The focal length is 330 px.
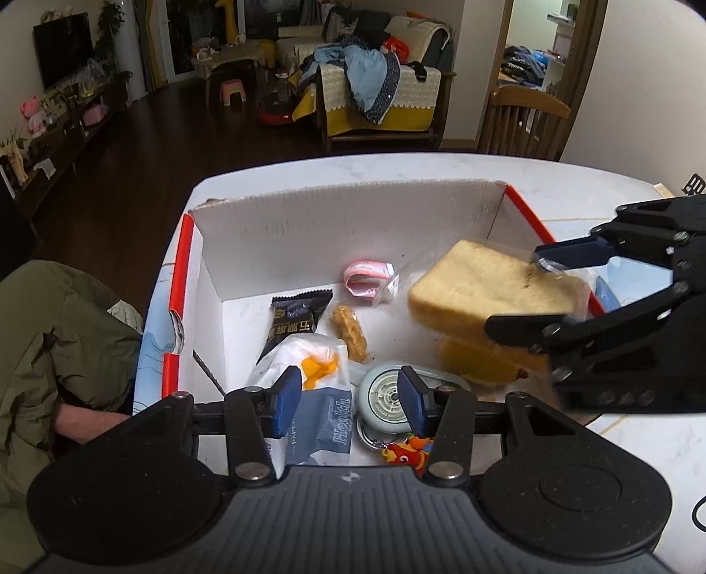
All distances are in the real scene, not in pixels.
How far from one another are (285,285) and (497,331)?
0.673 ft

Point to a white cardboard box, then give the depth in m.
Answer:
(336, 230), 0.274 m

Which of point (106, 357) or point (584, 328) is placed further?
point (106, 357)

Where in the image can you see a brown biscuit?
(349, 336)

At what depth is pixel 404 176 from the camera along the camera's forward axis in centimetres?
45.7

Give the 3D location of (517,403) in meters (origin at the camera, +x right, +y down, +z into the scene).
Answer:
(0.052, 0.033, 0.089)

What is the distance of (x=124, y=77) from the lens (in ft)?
8.30

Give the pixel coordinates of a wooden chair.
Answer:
(521, 124)

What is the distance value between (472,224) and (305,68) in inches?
84.84

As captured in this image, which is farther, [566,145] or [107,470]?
[566,145]

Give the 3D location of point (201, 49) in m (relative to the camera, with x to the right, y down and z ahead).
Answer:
(-1.483, -2.451, 2.379)

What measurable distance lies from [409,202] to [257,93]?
3.15 metres

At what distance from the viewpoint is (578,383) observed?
10.6 cm

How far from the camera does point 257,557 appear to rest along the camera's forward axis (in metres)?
0.04

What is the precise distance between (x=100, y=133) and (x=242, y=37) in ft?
6.52

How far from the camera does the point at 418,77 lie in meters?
1.53

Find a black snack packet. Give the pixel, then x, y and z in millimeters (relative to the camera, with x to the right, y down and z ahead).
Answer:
(296, 318), at (-42, 18, 260)

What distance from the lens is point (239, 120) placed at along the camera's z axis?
225.3 centimetres

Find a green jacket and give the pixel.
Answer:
(53, 353)

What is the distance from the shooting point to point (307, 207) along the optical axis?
250 mm

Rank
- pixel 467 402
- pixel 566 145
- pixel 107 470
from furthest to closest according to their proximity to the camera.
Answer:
1. pixel 566 145
2. pixel 467 402
3. pixel 107 470

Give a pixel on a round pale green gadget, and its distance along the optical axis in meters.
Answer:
(388,398), 0.219 meters

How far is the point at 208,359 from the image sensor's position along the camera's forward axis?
21.6 centimetres
